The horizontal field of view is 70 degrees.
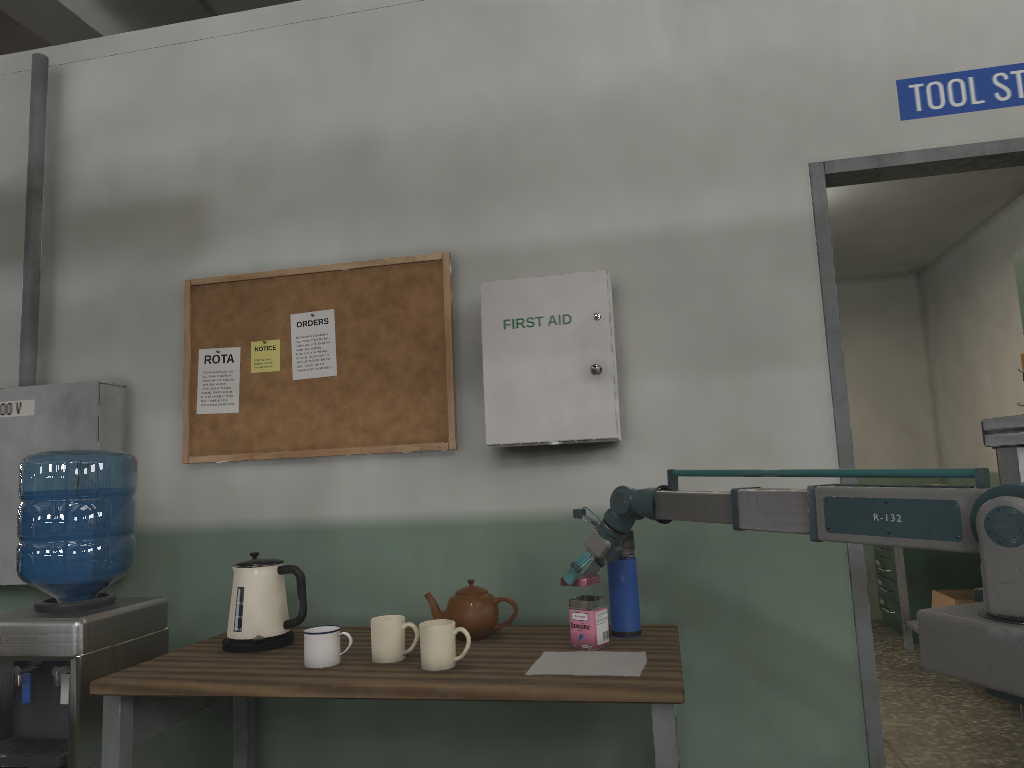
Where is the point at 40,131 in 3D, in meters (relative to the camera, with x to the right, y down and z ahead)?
(-1.624, -0.869, 2.526)

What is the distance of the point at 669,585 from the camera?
6.590ft

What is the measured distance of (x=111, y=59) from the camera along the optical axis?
2588mm

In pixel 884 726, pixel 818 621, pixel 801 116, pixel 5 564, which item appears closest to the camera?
pixel 818 621

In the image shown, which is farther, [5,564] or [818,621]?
[5,564]

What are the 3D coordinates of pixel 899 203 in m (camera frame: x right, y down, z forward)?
(2.344, -1.092, 4.436)

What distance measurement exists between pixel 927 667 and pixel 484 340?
129.4 centimetres

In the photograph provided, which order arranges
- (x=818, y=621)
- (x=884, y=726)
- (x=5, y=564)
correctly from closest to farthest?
(x=818, y=621), (x=5, y=564), (x=884, y=726)

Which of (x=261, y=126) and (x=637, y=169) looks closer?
(x=637, y=169)

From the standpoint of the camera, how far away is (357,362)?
7.392 ft

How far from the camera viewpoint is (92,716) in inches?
67.99

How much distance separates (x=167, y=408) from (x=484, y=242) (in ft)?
3.818

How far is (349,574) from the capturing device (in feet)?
7.199

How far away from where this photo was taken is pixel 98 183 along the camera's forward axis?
2.538 metres

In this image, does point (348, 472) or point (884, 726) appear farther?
point (884, 726)

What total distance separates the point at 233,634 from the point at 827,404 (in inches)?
65.97

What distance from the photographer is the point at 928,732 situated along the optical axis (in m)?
3.412

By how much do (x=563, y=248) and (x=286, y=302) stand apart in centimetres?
89.2

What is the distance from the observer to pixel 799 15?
2119 millimetres

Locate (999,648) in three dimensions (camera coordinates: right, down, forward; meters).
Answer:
(0.652, 0.354, 0.981)

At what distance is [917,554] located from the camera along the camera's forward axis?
16.859 ft

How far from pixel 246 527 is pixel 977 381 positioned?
502.4 cm

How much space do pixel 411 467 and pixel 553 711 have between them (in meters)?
0.794
